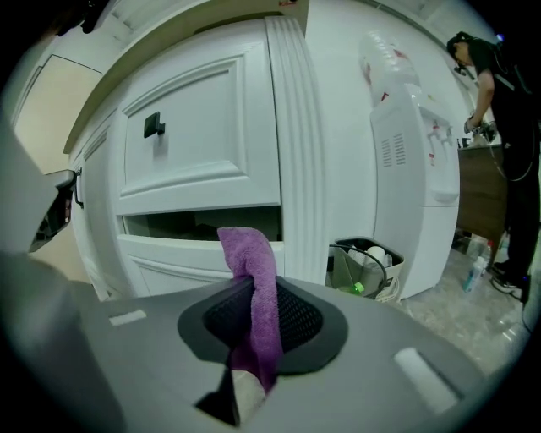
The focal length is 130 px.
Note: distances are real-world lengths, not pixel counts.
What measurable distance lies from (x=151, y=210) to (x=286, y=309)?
0.641ft

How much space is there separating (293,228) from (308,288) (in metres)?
0.062

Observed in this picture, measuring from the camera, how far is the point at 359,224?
0.561 meters

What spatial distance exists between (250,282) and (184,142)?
0.167 m

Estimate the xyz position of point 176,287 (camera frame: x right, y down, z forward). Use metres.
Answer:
(-0.142, 0.111, 0.155)

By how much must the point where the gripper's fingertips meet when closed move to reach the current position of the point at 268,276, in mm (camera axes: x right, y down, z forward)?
(6, -3, -9)

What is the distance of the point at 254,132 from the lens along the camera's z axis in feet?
0.385

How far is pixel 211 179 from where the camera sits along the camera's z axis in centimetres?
12.6

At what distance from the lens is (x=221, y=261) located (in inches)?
5.61

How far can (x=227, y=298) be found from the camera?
6.7 cm

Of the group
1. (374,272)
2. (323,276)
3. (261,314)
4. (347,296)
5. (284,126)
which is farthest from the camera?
(374,272)

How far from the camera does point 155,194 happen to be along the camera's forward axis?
0.133m

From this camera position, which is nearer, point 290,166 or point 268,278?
point 268,278

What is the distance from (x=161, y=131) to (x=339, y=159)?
636mm

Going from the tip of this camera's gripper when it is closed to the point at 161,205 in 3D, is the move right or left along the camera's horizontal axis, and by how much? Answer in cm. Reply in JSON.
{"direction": "left", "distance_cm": 12.8}

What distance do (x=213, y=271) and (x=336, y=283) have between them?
1.691ft

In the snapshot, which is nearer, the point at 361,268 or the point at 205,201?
the point at 205,201

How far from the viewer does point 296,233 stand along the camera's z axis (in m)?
0.129

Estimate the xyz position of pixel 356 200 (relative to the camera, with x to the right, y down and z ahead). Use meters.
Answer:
(0.422, -0.065, 0.547)

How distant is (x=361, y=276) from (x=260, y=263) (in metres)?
0.390

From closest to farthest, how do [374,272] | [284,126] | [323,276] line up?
[284,126] < [323,276] < [374,272]

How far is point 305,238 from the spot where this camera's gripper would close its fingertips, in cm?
5.8

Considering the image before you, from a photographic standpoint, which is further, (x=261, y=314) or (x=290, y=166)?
(x=290, y=166)

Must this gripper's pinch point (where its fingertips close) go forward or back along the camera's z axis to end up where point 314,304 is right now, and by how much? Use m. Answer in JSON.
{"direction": "back", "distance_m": 0.048}

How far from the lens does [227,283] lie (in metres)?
0.084

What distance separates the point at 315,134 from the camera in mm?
112

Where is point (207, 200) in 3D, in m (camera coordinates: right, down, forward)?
(-0.066, -0.015, 0.129)
